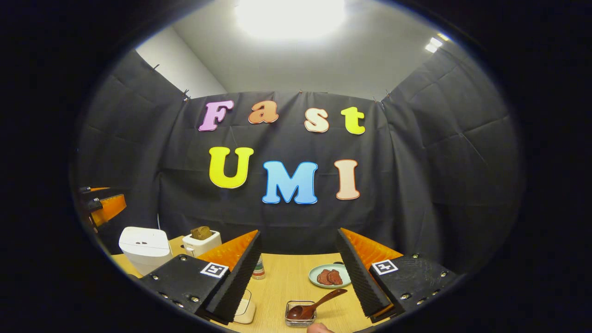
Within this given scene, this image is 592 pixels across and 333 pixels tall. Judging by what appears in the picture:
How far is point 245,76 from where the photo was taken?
2.006 metres

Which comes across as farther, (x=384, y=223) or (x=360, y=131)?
(x=360, y=131)

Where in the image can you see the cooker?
(144, 247)

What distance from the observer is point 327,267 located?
1.740 feet

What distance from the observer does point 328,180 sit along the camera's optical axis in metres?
0.968

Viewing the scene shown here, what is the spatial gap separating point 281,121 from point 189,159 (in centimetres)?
78.3

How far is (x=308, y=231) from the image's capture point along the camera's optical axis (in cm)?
88.8

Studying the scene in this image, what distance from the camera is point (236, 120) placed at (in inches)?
39.77

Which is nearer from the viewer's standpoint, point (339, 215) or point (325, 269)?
point (325, 269)

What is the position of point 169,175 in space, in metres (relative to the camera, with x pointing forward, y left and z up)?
(0.866, 1.029, -0.059)

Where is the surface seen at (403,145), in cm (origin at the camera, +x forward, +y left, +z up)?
(86.8, -77.0, 18.5)

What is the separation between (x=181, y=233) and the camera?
32.87 inches

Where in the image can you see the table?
(286, 281)

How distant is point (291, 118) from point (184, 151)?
2.929 ft

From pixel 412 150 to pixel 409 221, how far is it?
529 mm

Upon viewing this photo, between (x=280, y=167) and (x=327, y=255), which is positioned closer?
(x=327, y=255)

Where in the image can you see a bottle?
(258, 268)

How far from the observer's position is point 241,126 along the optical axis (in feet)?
3.315

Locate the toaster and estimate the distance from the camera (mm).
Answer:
(201, 243), 473 mm

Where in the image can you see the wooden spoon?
(331,295)

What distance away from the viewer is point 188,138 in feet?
3.102

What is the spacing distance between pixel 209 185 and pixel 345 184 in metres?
0.943

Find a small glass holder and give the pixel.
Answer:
(301, 319)
